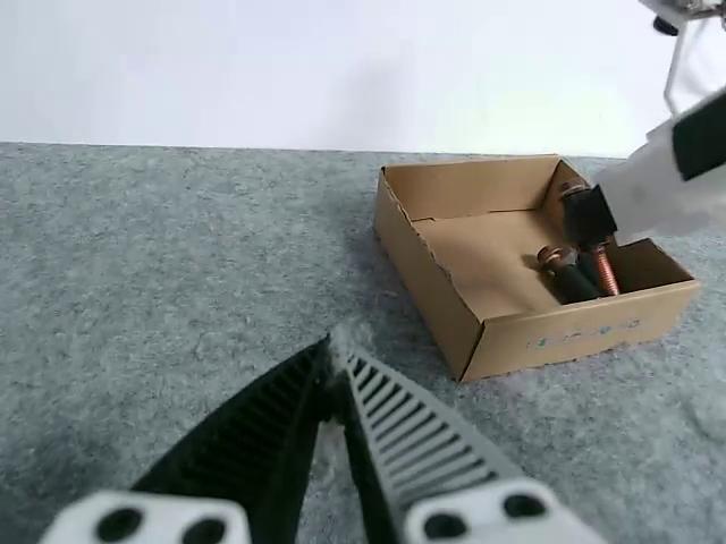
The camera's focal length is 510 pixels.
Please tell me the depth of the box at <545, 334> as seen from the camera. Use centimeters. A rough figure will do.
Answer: 27 centimeters
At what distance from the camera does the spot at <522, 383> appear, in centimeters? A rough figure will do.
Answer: 29 centimeters
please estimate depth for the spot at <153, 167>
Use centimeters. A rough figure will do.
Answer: 40 centimeters
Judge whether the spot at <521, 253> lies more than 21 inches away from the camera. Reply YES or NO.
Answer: NO
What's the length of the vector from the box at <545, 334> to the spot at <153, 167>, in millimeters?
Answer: 308 millimeters
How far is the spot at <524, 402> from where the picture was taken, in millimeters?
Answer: 277 millimeters
